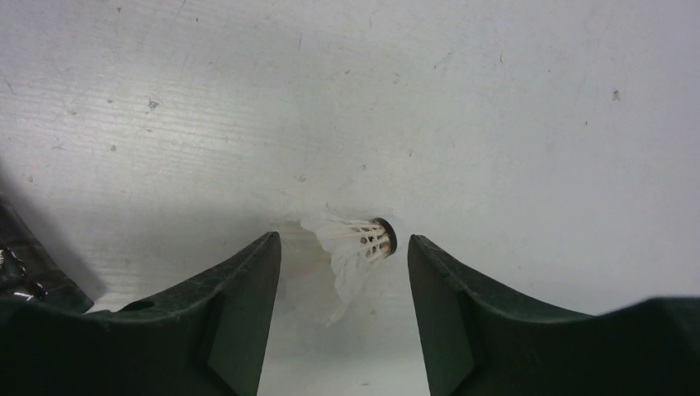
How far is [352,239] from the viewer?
0.20 metres

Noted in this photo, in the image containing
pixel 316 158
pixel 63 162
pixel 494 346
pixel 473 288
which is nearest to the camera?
pixel 494 346

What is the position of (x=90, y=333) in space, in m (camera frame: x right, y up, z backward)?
(-0.031, -0.017, -0.043)

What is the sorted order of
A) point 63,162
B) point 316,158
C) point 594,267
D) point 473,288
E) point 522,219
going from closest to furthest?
point 473,288 < point 63,162 < point 316,158 < point 522,219 < point 594,267

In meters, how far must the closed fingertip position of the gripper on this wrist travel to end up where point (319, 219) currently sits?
0.08

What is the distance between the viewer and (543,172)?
30.5 centimetres

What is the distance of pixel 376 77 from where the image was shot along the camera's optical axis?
0.805ft

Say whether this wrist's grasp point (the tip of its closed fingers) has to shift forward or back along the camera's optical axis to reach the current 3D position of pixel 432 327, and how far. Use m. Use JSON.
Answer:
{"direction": "back", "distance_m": 0.045}

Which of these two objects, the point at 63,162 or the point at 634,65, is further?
the point at 634,65

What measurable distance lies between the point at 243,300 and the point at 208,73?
6.12 inches

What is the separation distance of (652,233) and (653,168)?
0.216 feet

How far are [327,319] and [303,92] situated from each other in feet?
0.48

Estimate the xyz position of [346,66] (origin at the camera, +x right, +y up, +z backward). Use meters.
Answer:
(-0.001, 0.087, -0.237)

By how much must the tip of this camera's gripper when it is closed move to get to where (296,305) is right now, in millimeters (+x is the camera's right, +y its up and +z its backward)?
(-29, -50, -77)

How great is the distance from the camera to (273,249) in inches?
5.86

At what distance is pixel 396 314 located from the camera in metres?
0.25

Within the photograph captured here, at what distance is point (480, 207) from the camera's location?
0.919ft

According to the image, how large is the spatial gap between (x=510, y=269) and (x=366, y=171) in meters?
0.15

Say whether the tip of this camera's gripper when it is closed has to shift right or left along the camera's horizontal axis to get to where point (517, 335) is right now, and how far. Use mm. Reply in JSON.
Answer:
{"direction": "right", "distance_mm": 29}

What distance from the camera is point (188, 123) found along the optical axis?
20.2 cm

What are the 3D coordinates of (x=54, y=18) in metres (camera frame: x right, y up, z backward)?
(-0.148, 0.090, -0.179)

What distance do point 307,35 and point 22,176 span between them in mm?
172

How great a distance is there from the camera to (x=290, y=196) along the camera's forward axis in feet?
0.74

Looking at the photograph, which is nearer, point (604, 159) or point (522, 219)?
point (522, 219)

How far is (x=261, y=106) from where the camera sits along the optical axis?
0.22m

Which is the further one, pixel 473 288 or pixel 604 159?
pixel 604 159

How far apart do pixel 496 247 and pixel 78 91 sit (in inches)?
11.60
